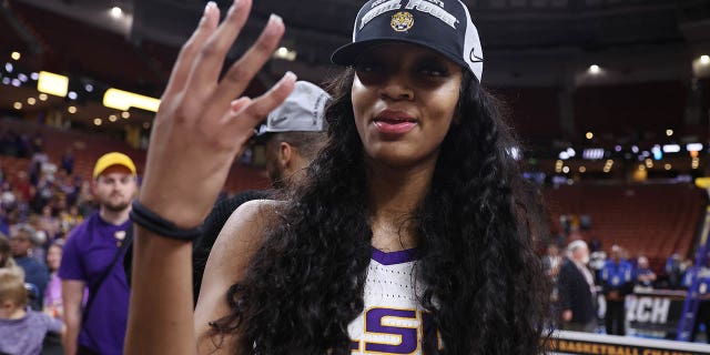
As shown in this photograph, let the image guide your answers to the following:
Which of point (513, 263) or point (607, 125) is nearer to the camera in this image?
point (513, 263)

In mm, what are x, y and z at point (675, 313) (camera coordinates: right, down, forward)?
(4924, 2091, 9570)

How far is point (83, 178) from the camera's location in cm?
1870

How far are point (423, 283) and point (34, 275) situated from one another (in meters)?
4.60

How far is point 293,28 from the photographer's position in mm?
21078

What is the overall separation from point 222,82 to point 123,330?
2325mm

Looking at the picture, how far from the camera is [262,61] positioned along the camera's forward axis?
736mm

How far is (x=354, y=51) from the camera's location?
1235mm

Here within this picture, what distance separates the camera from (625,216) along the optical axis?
22844 mm

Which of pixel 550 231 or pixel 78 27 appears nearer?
pixel 550 231

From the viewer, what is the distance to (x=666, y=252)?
20609 mm

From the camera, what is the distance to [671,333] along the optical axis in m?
9.60

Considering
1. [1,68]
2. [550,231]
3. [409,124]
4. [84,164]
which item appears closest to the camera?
[409,124]

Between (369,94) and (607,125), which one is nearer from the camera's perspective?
(369,94)

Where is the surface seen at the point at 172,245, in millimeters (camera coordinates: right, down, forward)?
(-224, 84, 763)

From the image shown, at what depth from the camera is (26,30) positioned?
17.9 metres

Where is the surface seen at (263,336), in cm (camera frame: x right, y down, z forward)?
(-17, 29, 114)

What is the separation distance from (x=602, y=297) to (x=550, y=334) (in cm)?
995

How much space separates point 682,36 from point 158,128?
2177 centimetres

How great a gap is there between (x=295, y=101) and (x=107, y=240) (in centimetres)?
137

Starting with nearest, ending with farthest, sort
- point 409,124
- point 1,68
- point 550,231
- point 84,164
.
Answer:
point 409,124, point 550,231, point 1,68, point 84,164

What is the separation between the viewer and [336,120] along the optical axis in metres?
1.52

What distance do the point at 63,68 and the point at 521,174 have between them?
2015 centimetres
